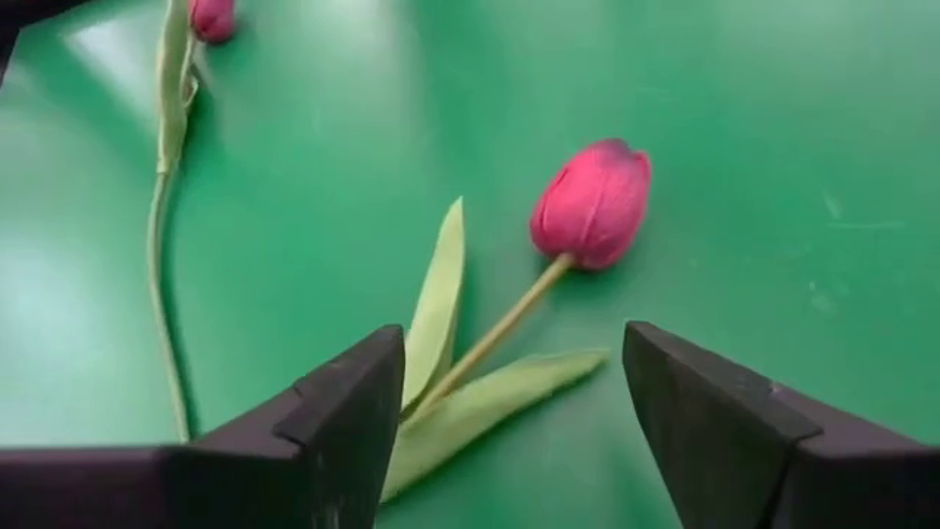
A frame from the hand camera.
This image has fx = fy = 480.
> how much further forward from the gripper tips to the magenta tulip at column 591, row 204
4.2 cm more.
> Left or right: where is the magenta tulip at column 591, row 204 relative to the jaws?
Pretty sure it's right.
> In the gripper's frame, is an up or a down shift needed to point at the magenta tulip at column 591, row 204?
It's up in the gripper's frame.
